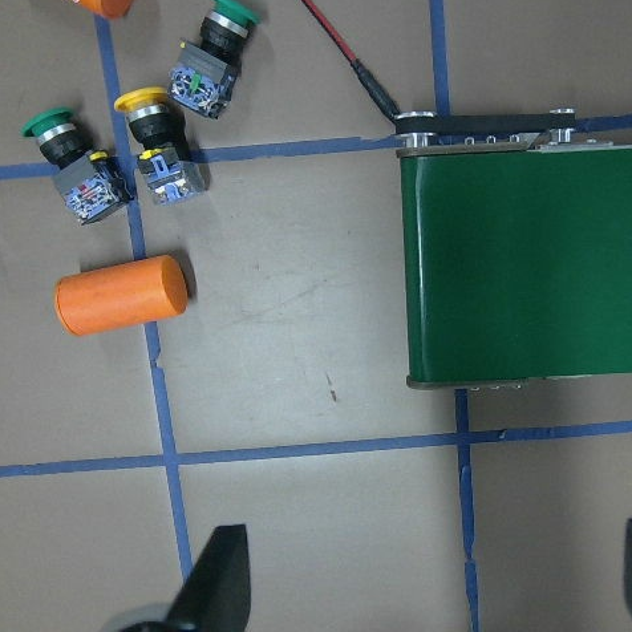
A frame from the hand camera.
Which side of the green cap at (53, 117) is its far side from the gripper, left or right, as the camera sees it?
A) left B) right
A
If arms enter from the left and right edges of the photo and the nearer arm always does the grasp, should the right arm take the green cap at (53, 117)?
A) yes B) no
B
